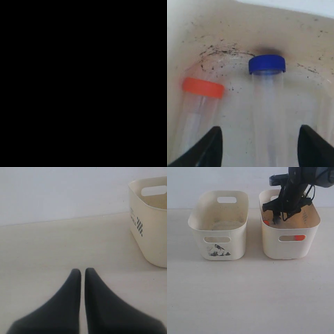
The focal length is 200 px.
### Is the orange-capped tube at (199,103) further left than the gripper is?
Yes.

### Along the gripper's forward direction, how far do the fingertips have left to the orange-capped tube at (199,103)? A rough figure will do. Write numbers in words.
Seven centimetres.

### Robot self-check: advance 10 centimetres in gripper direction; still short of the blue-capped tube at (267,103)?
No.

